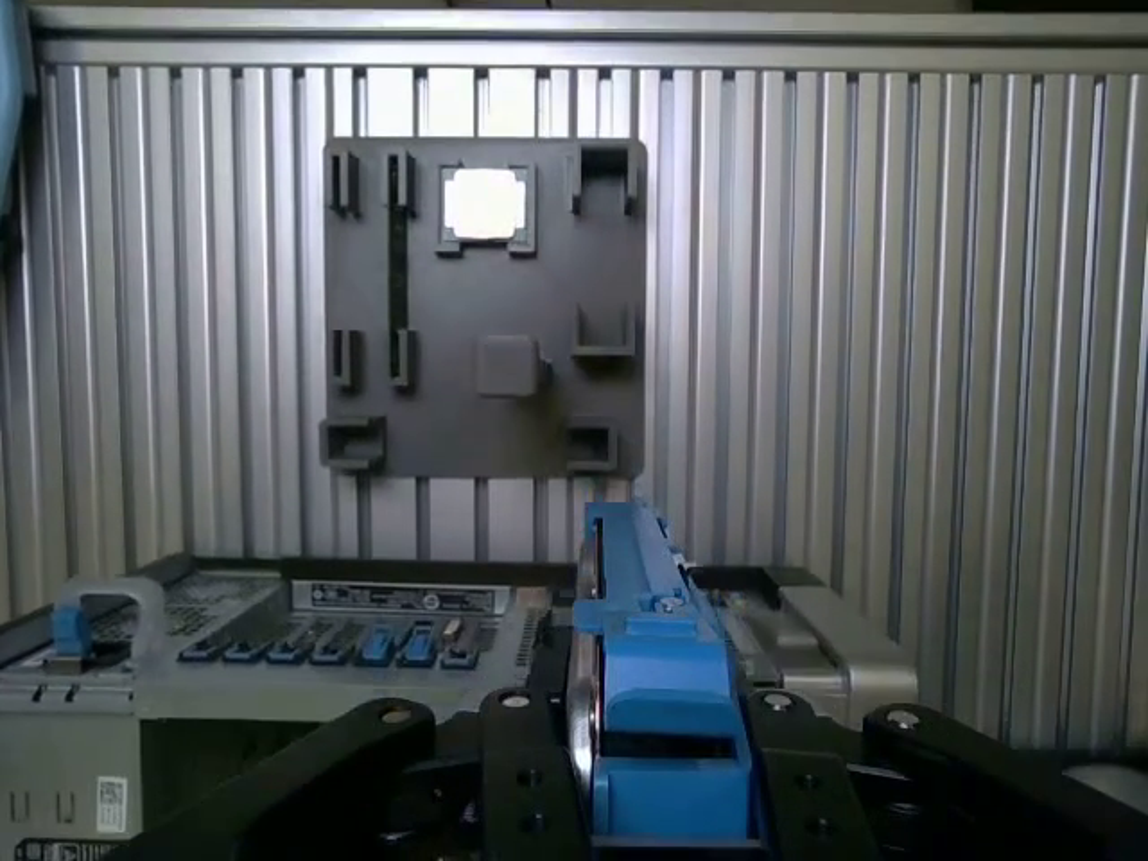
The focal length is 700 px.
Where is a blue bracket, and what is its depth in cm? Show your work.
Position in the image: (671, 671)
Opposite edges: (603, 677), (735, 664)
Span in the image = √((735 - 603)² + (677 - 664)²) = 133 px
True span ≈ 1.9 cm
Depth = focal length × true span / span in the image = 700 × 1.9 / 133 = 10.0 cm
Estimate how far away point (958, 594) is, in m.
0.471
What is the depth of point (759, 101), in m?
0.452
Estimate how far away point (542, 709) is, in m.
0.097
